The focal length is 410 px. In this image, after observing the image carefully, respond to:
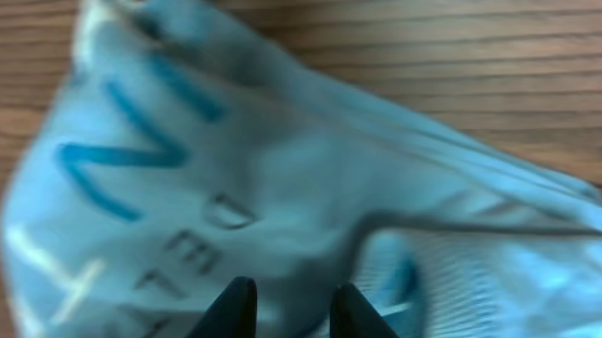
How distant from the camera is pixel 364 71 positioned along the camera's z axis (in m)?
0.146

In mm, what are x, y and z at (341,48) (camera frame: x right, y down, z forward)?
(14, -43, 143)

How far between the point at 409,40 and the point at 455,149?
0.043 meters

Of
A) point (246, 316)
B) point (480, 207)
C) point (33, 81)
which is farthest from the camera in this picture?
point (33, 81)

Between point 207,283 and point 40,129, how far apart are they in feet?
0.324

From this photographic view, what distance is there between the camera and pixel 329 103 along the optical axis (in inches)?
5.71

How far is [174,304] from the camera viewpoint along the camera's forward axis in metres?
0.126

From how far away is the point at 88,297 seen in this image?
12.7cm

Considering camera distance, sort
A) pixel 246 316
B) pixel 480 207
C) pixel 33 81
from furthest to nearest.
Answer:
pixel 33 81
pixel 480 207
pixel 246 316

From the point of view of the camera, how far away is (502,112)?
0.148 metres

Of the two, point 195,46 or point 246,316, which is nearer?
point 246,316

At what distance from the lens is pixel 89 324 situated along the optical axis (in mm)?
128

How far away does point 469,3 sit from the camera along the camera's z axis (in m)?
0.135

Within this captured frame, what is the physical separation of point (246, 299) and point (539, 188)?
10.7 centimetres

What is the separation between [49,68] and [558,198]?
0.617ft

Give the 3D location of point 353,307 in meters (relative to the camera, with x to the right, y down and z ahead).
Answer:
(0.010, 0.026, 0.078)

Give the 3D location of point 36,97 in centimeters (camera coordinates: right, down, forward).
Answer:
(-10.4, -2.8, 15.7)

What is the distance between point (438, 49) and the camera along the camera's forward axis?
0.464 ft

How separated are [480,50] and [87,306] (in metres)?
0.155

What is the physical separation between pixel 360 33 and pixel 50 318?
13.9 cm

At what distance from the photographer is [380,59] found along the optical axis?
0.144 m

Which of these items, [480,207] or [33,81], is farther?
[33,81]

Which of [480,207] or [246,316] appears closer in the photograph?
[246,316]
